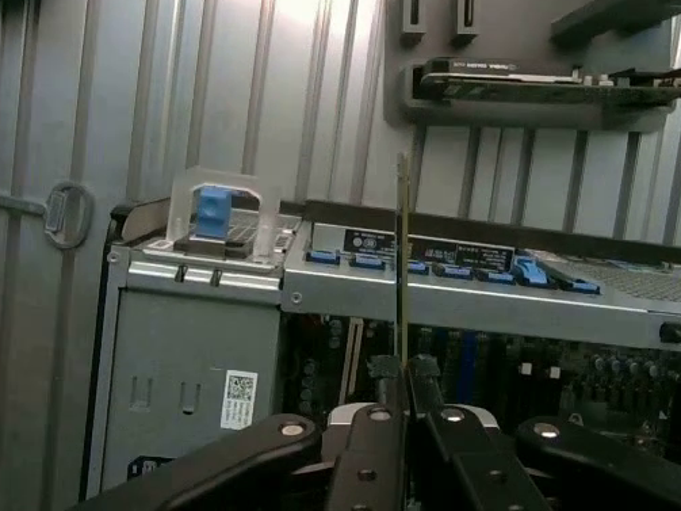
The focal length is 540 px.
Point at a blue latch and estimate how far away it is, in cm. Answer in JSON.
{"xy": [214, 199], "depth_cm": 21.9}
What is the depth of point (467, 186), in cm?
38.8
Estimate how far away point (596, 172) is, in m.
0.394
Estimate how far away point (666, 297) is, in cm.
26.3
